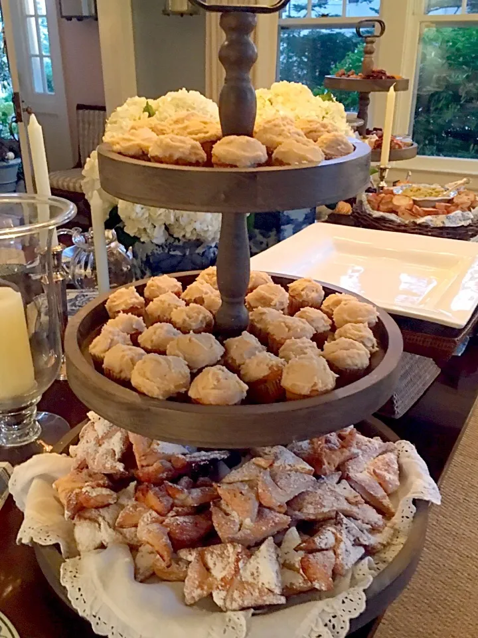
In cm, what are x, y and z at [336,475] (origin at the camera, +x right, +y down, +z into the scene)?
(12, 20, 74)

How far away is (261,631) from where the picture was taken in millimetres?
555

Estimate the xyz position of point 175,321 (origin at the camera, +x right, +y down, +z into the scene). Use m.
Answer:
(-0.08, 0.00, 0.70)

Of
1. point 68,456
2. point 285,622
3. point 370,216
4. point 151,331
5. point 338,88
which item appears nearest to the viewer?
point 285,622

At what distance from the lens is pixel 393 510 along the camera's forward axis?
72 centimetres

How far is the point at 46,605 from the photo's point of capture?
65 centimetres

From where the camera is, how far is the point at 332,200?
0.54m

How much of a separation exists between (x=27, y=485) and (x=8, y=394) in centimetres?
22

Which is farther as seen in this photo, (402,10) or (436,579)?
(402,10)

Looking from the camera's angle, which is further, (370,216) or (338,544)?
(370,216)

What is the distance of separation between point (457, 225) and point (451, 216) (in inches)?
1.2

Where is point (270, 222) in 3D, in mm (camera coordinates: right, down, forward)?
(80, -245, 1473)

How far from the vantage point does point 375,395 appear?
582 millimetres

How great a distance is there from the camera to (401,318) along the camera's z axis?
103 centimetres

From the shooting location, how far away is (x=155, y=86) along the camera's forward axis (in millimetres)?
4359

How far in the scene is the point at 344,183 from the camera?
1.78ft

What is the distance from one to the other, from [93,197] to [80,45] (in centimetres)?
412

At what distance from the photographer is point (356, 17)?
3445 millimetres

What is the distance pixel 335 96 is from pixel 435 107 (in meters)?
0.61

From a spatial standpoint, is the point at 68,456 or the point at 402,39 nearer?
the point at 68,456

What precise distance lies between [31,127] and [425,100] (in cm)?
309

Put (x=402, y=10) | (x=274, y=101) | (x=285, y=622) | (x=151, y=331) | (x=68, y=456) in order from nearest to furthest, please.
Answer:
(x=285, y=622)
(x=151, y=331)
(x=68, y=456)
(x=274, y=101)
(x=402, y=10)

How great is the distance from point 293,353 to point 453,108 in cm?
334
